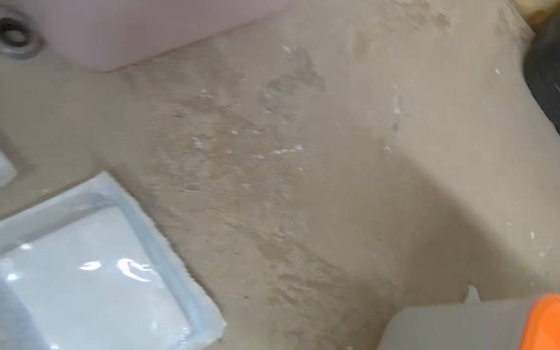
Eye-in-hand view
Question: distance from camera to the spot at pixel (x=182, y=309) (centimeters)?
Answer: About 24.5 centimeters.

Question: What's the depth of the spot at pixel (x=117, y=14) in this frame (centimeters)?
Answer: About 21.4 centimeters.

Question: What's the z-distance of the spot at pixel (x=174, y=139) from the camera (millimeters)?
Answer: About 276 millimeters.

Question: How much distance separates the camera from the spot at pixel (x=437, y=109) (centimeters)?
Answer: About 36.6 centimeters.

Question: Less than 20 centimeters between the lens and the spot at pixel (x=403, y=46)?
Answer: No.

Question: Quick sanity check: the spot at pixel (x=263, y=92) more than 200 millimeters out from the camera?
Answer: Yes.

